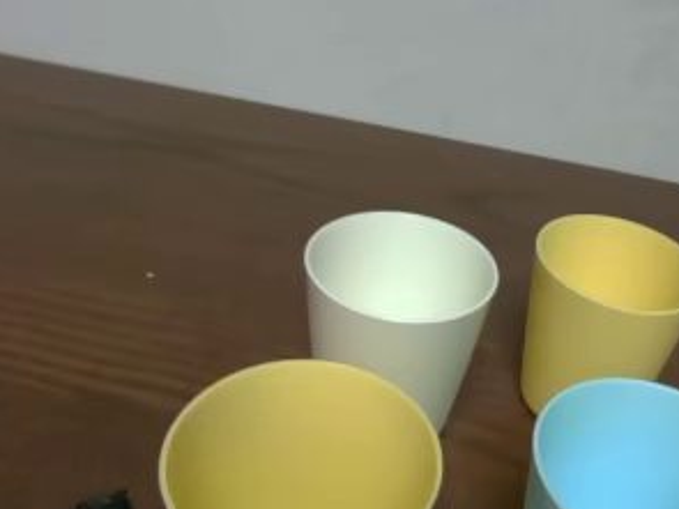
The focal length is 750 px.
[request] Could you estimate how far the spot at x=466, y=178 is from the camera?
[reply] Somewhere near 550 mm.
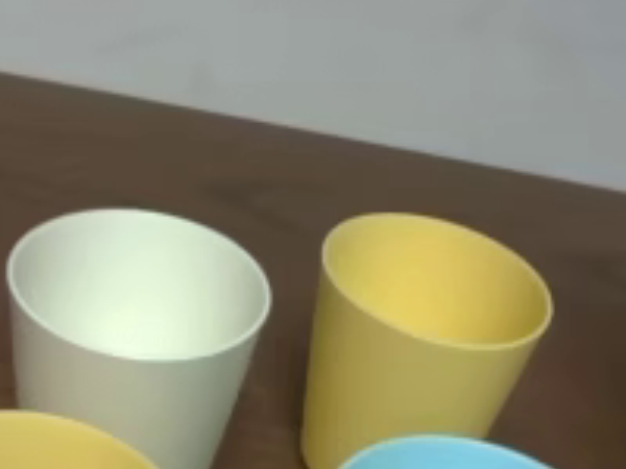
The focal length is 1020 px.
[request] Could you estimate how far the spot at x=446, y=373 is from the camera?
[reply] Somewhere near 303 mm.
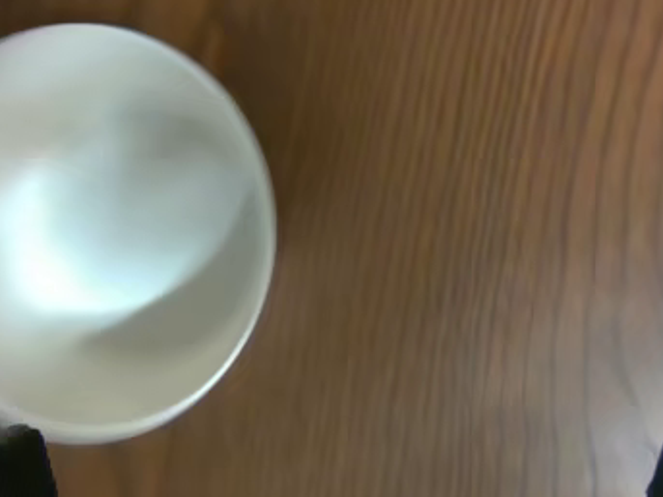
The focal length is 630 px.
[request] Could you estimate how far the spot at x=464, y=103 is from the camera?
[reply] Somewhere near 206 mm.
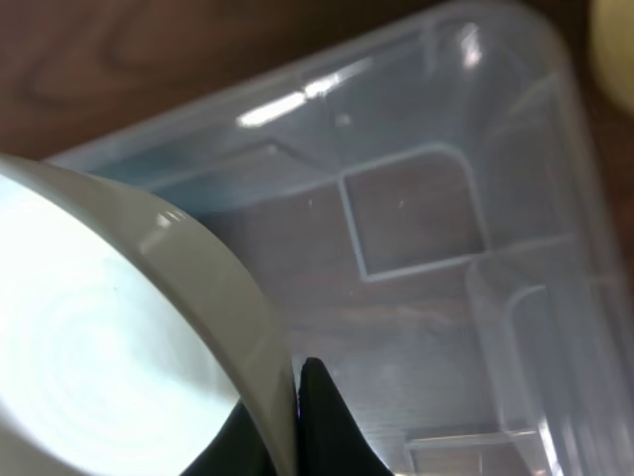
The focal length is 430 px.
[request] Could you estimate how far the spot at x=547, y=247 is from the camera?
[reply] Somewhere near 246 mm.
